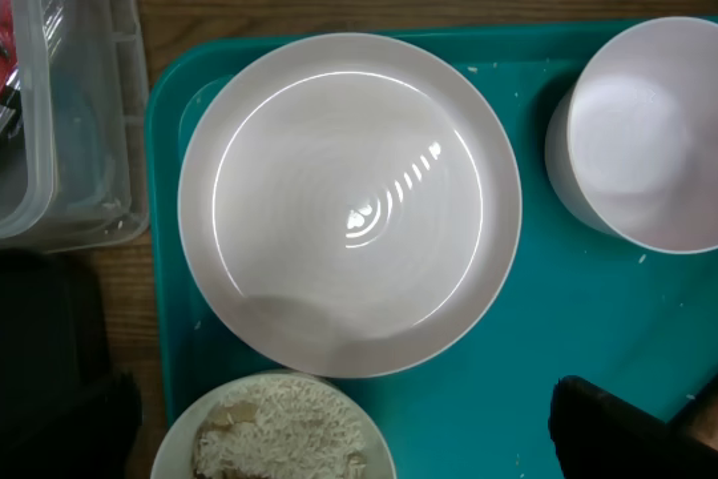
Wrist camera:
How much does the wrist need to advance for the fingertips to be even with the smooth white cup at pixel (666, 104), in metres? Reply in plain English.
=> The along-axis distance from the fingertips to the smooth white cup at pixel (666, 104) works out to 0.194 metres.
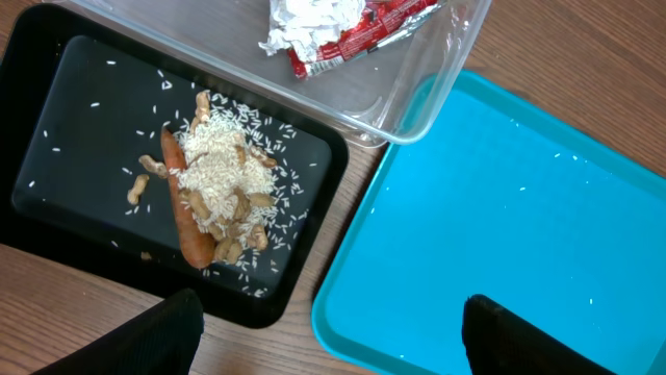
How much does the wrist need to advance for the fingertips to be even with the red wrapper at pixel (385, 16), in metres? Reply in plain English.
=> The along-axis distance from the fingertips to the red wrapper at pixel (385, 16) works out to 0.248 metres.
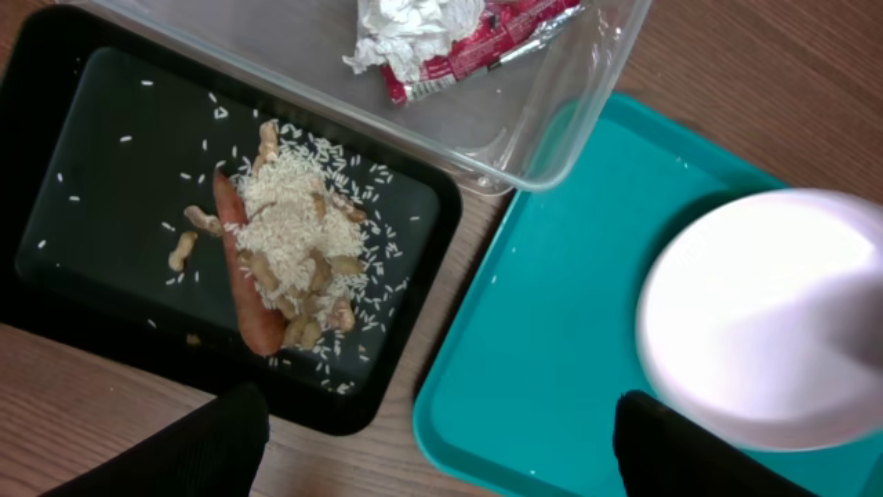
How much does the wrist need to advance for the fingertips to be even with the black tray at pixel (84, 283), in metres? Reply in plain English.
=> The along-axis distance from the fingertips to the black tray at pixel (84, 283) works out to 0.188 metres.
